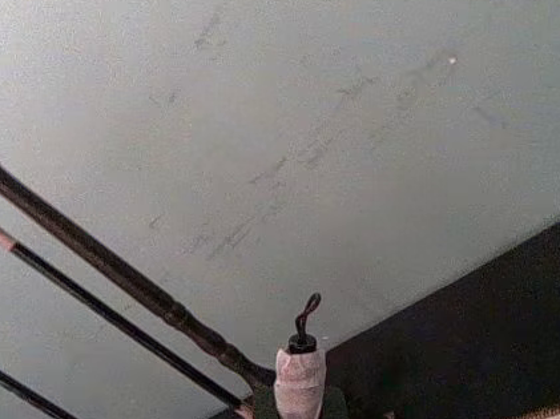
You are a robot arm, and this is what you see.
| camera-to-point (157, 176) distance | 45.3 cm. |
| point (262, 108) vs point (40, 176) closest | Point (262, 108). |
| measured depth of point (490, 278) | 42.1 cm. |
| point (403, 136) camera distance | 39.6 cm. |
